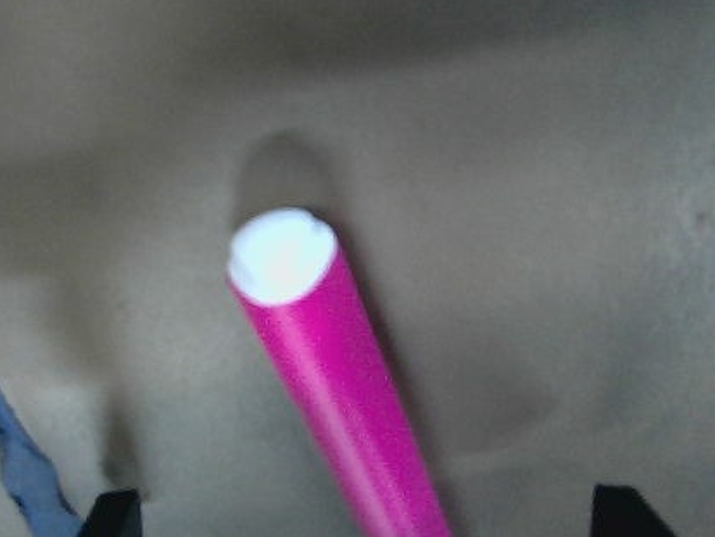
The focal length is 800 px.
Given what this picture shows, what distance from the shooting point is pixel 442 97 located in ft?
0.34

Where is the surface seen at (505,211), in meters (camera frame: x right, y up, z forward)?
(0.021, 0.008, 0.117)

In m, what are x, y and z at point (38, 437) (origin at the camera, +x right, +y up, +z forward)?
(-0.053, -0.028, 0.133)

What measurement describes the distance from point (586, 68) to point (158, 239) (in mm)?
62

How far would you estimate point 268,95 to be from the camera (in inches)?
3.92

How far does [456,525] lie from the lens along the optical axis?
16.7cm

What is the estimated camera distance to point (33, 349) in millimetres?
120

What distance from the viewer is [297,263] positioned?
105 millimetres

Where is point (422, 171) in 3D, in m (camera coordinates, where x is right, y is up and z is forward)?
(0.009, 0.013, 0.111)

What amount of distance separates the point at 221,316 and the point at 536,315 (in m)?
0.05

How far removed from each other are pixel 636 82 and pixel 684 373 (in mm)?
63

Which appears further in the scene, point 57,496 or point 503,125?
point 57,496

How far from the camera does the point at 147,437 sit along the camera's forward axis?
0.449 ft

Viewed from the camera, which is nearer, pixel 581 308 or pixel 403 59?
pixel 403 59

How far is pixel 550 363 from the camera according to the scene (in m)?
0.14

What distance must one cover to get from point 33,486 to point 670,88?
0.12 m

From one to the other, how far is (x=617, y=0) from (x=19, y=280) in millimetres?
89

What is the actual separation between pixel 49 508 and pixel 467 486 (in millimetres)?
78

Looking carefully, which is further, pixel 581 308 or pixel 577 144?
pixel 581 308

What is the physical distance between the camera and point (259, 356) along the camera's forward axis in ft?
0.42

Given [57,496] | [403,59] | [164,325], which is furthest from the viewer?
[57,496]

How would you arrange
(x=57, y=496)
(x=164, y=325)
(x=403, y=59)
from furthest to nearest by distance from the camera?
(x=57, y=496) > (x=164, y=325) > (x=403, y=59)

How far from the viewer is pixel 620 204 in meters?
0.12
